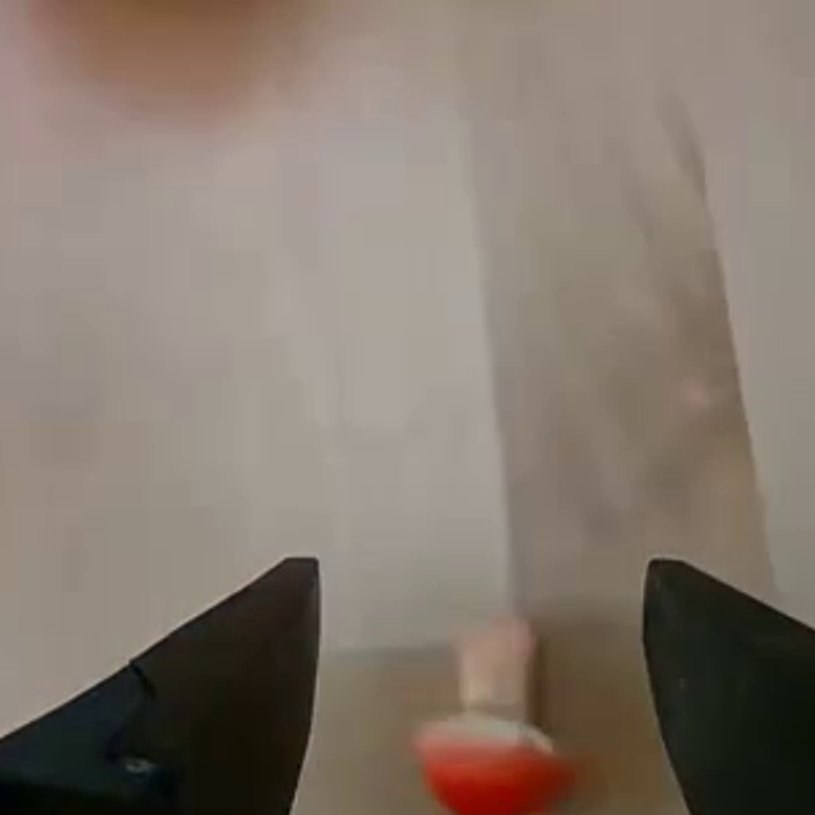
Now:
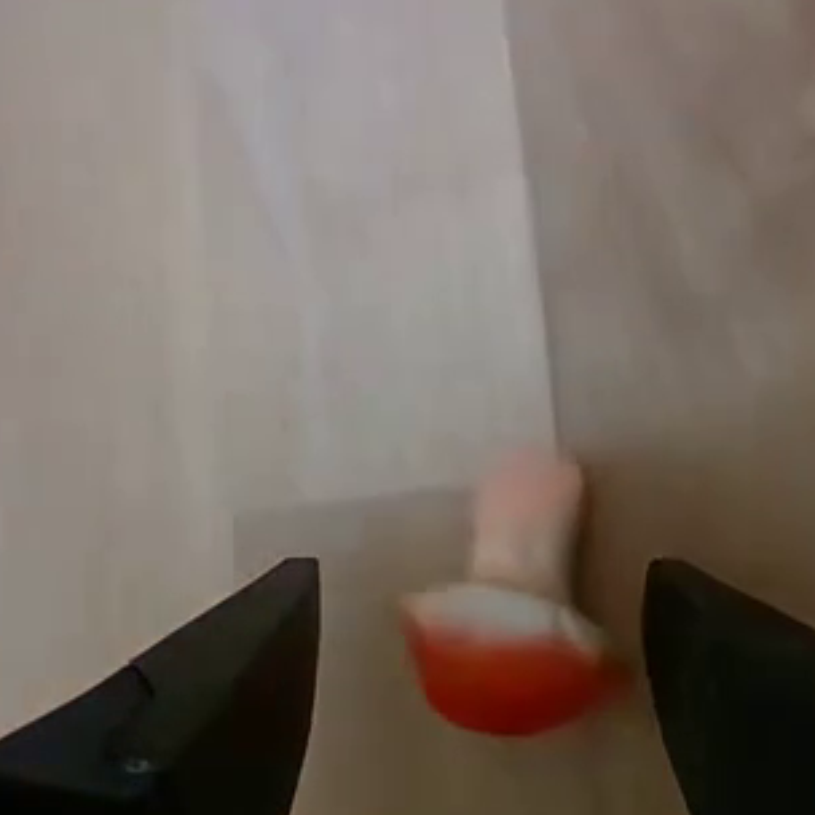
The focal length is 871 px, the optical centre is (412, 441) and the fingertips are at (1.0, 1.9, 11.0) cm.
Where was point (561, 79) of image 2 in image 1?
[523, 358]
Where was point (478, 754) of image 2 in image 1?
out of view
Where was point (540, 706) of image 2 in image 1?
[516, 799]
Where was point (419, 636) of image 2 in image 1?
[427, 751]
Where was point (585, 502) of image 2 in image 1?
[538, 659]
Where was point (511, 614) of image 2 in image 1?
[492, 730]
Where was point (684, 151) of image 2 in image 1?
[604, 416]
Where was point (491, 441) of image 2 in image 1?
[472, 611]
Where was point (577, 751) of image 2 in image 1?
out of view
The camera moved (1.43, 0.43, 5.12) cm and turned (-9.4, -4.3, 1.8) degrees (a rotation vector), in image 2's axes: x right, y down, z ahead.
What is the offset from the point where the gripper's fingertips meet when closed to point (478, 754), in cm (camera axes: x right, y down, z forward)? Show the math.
Match in image 1: out of view, so can't triangulate
Depth ~ 11.7 cm
Right of the camera = (x - centre x) * depth / focal length = (478 - 412) * 11.7 / 871 = 0.9 cm
Down from the camera = (y - centre y) * depth / focal length = (754 - 441) * 11.7 / 871 = 4.2 cm
Offset = (right, down, depth) - fingertips = (0.9, 4.2, 11.7) - (1.0, 1.9, 11.0) = (-0.1, 2.3, 0.7) cm
If I closed now, would that point be between the fingertips? no
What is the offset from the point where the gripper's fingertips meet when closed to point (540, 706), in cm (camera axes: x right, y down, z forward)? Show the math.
Match in image 1: (516, 799)
Lens distortion: small
Without the rotation = (516, 799) rotated by (9.4, 4.3, -1.8) degrees = (585, 640)
Shift in y = 640 - 706 = -66 px
Pixels from centre = 640 - 441 = 199 px
Depth = (focal length * move down - pixels from centre * move ahead) / shift = (871 * 0.43 - 199 * 5.12) / (-66) = (374.53 - 1018.88) / (-66) = -644.35 / (-66) = 9.8 cm
Right of the camera = (x - centre x) * depth / focal length = (540 - 412) * 9.8 / 871 = 1.4 cm
Down from the camera = (y - centre y) * depth / focal length = (706 - 441) * 9.8 / 871 = 3.0 cm
Offset = (right, down, depth) - fingertips = (1.4, 3.0, 9.8) - (1.0, 1.9, 11.0) = (0.4, 1.1, -1.2) cm
If I closed now, would that point be between the fingertips? yes
